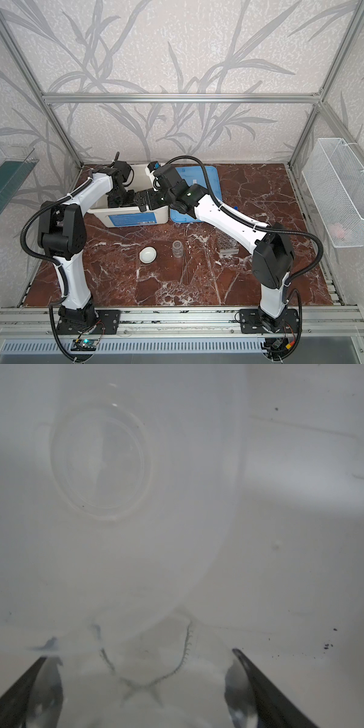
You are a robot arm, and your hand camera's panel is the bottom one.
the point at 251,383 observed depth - 121 mm
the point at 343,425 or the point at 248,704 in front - The point at 248,704
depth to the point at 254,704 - 77 mm
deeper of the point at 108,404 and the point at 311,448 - The point at 311,448
